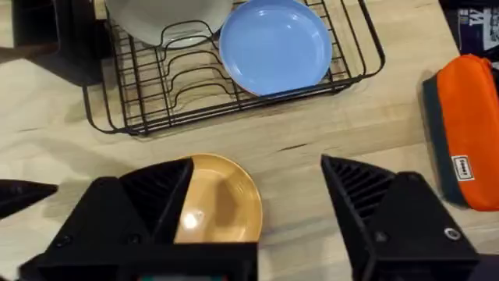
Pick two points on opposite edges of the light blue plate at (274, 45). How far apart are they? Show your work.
Physical size ≈ 18.0 cm
Edges: (218, 48), (331, 48)
Size in the image = 331 - 218 = 113 px
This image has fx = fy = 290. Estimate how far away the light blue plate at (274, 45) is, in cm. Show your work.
Distance from the camera = focal length · physical size / size in the image = 290 · 18.0 / 113 = 46.2 cm
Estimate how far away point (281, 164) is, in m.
0.450
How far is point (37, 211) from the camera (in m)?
0.408
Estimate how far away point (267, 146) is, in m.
0.455
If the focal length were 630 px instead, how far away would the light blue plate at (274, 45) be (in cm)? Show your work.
Distance from the camera = focal length · physical size / size in the image = 630 · 18.0 / 113 = 100.4 cm
